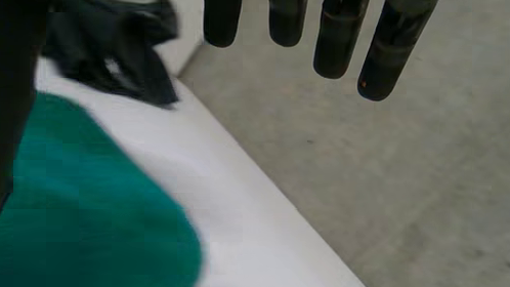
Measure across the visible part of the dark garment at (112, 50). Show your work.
Physical span ≈ 12.2 cm
Edge pixels: (108, 92), (118, 1)
Apparent span = √((118 - 108)² + (92 - 1)²) = 92 px
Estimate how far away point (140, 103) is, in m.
0.58
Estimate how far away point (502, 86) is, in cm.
56.5
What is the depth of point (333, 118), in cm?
70.9
